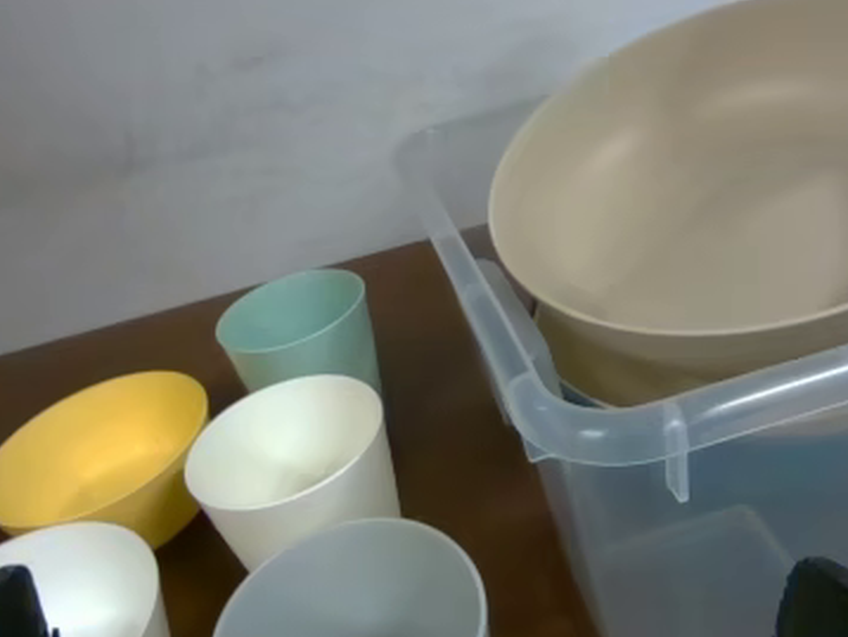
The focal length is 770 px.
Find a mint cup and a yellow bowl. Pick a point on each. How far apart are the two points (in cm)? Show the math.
Mint cup: at (290, 318), depth ~ 40.0 cm
Yellow bowl: at (84, 465), depth ~ 43.0 cm
Gap across the image ~ 14.6 cm
Depth gap = 43.0 - 40.0 = 3.0 cm
Distance = sqrt(gap across the image**2 + depth gap**2) = sqrt(14.6**2 + 3.0**2) = 14.9 cm
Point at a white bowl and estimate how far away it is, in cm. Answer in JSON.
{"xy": [91, 560], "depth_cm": 32.6}
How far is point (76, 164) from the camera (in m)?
0.568
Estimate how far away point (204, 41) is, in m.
0.539
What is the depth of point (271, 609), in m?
0.228
